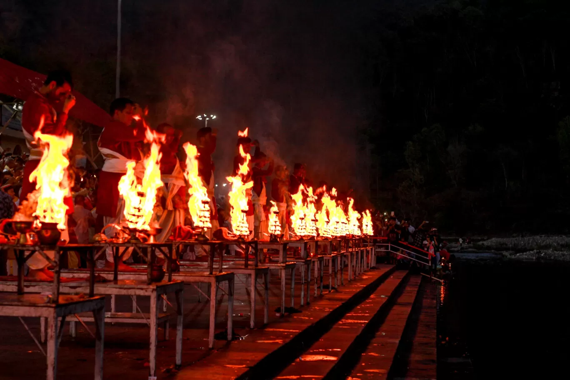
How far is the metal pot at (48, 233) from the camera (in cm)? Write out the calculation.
Edges: (36, 233), (60, 233)
Real size ≈ 14.6 cm
Size in pixels = 60 − 36 = 24 px
Focal length ≈ 1390 px
Depth = focal length × real size / size in pixels = 1390 × 14.6 / 24 = 845.6 cm
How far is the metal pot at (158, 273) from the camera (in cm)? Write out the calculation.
Edges: (158, 264), (158, 281)
Real size ≈ 13.7 cm
Size in pixels = 281 − 264 = 17 px
Depth = focal length × real size / size in pixels = 1390 × 13.7 / 17 = 1120.2 cm
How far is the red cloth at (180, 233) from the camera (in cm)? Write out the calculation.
Edges: (172, 232), (193, 234)
Real size ≈ 26.2 cm
Size in pixels = √((193 − 172)² + (234 − 232)²) = 21 px
Depth = focal length × real size / size in pixels = 1390 × 26.2 / 21 = 1734.2 cm
